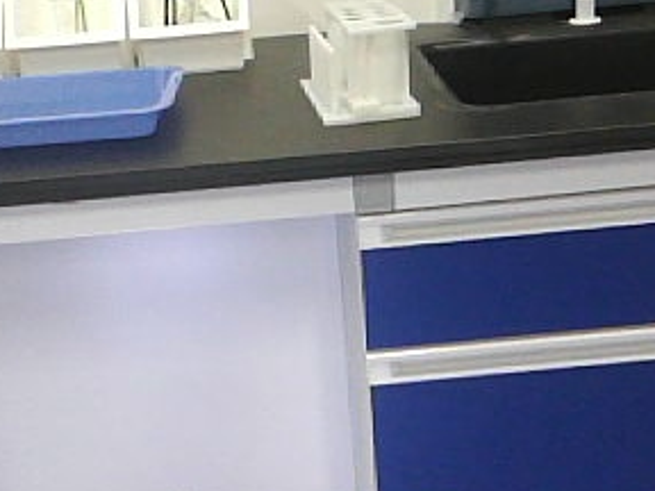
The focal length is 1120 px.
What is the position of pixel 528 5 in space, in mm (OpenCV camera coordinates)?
(288, -342, 1631)

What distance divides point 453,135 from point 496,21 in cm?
61.8

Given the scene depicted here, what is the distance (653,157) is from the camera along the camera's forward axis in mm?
1066

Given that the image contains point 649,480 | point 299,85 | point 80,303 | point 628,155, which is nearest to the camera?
point 628,155

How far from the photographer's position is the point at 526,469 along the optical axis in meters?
1.170

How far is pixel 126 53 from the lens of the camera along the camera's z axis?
4.811 ft

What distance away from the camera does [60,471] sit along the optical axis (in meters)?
1.539

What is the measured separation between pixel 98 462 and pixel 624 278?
0.787 meters

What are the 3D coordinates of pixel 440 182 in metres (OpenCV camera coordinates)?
(0.106, -0.058, 1.063)

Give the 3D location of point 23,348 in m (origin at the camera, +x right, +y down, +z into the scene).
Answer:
(-0.399, 0.137, 1.479)

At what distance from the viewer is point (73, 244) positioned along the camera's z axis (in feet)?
4.721

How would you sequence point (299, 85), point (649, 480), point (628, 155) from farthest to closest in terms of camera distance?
point (299, 85)
point (649, 480)
point (628, 155)

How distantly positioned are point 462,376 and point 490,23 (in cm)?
68.3

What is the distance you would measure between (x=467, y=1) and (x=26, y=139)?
755 millimetres

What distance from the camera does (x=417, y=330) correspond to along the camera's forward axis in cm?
111.7

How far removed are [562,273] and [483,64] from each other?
0.519 m

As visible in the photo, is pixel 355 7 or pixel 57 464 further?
pixel 57 464

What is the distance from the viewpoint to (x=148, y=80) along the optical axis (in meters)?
1.349

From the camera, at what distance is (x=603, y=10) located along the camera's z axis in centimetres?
164.6

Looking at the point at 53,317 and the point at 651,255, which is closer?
the point at 651,255

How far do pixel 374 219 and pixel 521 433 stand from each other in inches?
11.02

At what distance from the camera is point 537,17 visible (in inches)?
64.57
